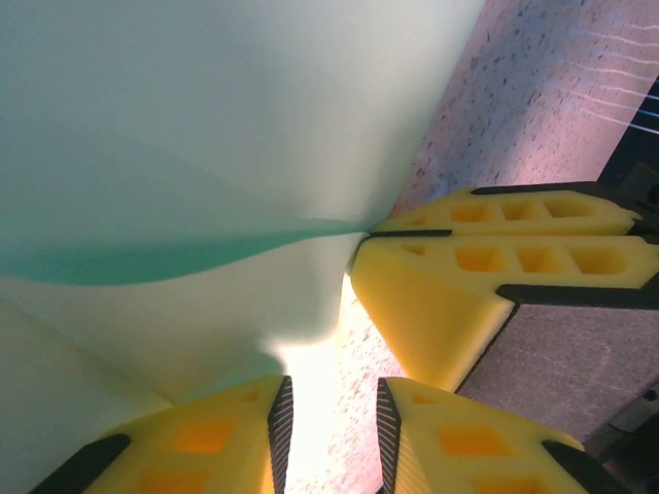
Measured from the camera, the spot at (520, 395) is 8.5 centimeters away.
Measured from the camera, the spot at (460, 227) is 9.9 centimeters away.
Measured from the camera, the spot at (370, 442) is 23.2 centimeters away.
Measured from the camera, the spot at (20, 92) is 3.9 centimeters away.
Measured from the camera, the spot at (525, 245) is 9.0 centimeters away.
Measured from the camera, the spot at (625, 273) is 7.8 centimeters away.
